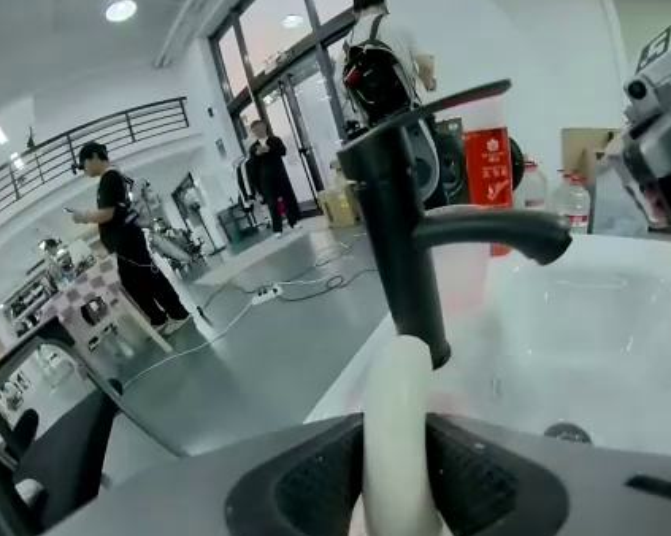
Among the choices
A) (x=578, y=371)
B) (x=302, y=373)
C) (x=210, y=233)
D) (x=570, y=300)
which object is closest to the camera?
(x=578, y=371)

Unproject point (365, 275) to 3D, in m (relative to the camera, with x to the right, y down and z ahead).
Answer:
(0.199, 0.047, 1.602)

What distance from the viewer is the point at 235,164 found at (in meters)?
4.574

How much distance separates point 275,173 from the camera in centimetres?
366.5

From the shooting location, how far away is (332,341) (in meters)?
1.109

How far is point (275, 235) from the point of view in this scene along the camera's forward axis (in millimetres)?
3927

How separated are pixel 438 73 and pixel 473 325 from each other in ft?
9.342

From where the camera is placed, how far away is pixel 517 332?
0.600 feet

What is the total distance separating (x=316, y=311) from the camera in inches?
54.85

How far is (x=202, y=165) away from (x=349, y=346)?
246.98 inches

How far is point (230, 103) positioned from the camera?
4371 millimetres

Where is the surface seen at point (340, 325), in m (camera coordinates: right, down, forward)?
(0.019, 0.292, 1.197)

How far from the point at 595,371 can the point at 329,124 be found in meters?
4.046

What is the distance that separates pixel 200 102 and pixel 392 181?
20.848 ft

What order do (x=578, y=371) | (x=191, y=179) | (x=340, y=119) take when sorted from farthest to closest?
(x=191, y=179) → (x=340, y=119) → (x=578, y=371)

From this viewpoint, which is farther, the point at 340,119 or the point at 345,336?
the point at 340,119

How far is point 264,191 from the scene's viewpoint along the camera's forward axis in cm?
370.2

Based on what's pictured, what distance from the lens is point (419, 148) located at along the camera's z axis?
107.3cm

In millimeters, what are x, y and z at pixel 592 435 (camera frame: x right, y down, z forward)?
(169, 113, 79)

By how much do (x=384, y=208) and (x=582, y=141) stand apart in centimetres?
264.3

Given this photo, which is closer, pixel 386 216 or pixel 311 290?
pixel 386 216

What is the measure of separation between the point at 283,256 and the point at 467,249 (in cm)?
258.7

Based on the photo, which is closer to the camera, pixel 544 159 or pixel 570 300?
pixel 570 300
